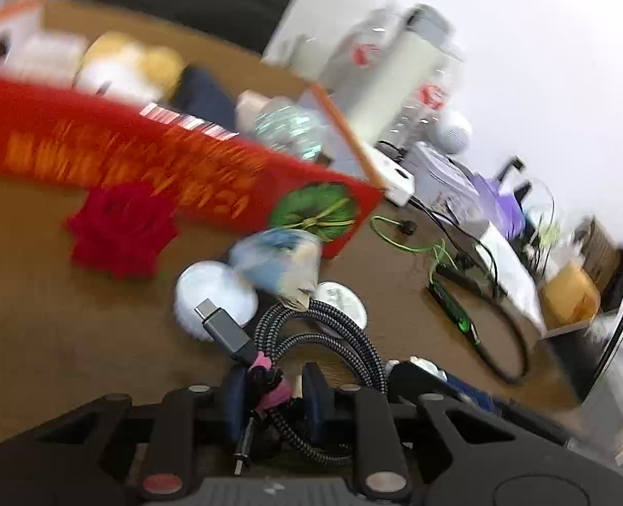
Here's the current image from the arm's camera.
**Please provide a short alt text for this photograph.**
A gripper is positioned near a coiled cable on a cluttered brown table.

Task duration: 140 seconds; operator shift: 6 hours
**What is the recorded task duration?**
The recorded task duration is 140 seconds.

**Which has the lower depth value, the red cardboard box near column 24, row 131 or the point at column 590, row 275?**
red cardboard box near column 24, row 131

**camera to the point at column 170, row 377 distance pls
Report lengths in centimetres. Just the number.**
15.7

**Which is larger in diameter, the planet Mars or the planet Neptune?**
The planet Neptune

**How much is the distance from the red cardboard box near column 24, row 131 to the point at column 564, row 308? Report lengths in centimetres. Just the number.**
73.0

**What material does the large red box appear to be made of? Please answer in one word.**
Cardboard

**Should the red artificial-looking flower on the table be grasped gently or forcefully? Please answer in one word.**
Gently

